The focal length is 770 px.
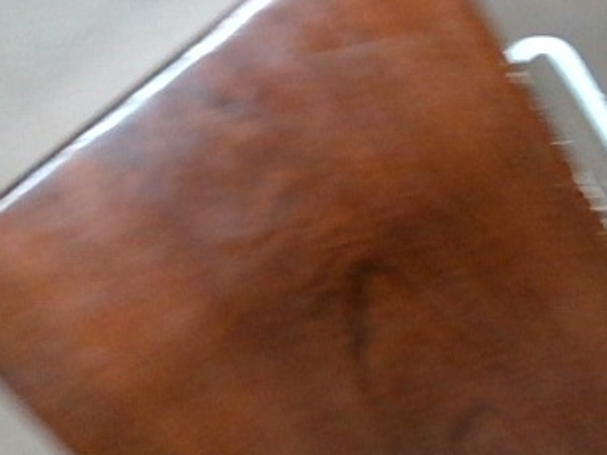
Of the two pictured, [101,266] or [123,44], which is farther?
[123,44]

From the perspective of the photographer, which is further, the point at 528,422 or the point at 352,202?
the point at 528,422

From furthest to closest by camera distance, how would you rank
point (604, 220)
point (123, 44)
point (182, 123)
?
point (123, 44), point (604, 220), point (182, 123)

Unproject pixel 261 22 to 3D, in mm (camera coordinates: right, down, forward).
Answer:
(-16, -80, 303)

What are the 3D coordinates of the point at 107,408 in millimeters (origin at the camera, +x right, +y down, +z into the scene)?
(-86, 80, 335)

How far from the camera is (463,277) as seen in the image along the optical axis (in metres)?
0.33

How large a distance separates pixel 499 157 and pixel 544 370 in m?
0.10

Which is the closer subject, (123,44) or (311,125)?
(311,125)

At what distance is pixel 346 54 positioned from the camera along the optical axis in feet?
1.01

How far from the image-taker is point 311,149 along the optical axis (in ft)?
1.04

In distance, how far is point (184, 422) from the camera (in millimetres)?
340

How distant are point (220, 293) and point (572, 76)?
0.21 m

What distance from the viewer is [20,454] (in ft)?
1.83

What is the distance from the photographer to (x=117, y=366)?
1.086 ft

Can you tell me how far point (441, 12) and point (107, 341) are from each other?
194 mm

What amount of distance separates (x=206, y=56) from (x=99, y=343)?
129 mm

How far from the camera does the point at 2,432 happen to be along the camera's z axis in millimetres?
553

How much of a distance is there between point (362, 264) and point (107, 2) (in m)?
0.27

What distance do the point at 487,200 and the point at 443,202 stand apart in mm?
19

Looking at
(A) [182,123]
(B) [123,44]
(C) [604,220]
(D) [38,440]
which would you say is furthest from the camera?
(D) [38,440]

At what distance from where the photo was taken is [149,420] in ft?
1.11

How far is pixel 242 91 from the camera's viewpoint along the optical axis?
0.31m

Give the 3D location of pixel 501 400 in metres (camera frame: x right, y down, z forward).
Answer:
(0.092, 0.080, 0.349)
